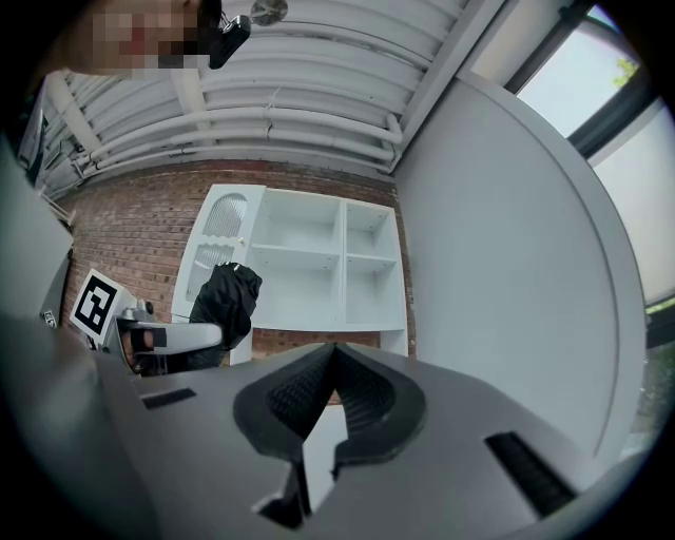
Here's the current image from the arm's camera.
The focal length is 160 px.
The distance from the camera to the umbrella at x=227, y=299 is 155 millimetres.
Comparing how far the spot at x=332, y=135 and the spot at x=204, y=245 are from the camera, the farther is the spot at x=332, y=135.
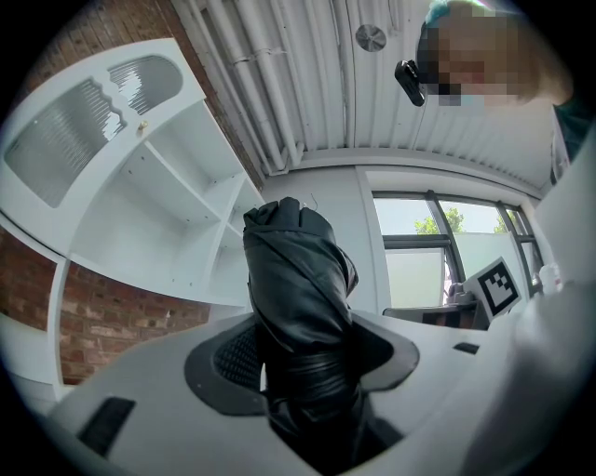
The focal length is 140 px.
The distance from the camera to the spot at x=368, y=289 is 847 millimetres.
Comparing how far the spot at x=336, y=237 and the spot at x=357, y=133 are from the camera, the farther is the spot at x=357, y=133.
